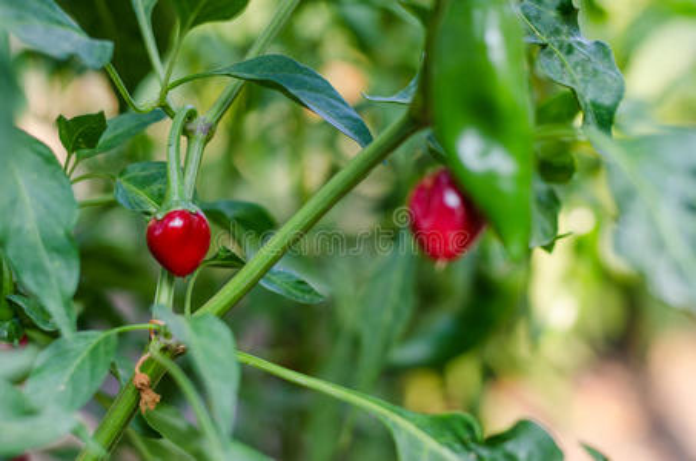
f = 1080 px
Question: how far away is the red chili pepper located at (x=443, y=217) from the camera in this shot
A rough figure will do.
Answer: 307 millimetres.

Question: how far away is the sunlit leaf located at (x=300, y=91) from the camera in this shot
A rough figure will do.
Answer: 312 millimetres.

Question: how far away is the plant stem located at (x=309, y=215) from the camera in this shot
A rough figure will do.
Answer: 300 millimetres.

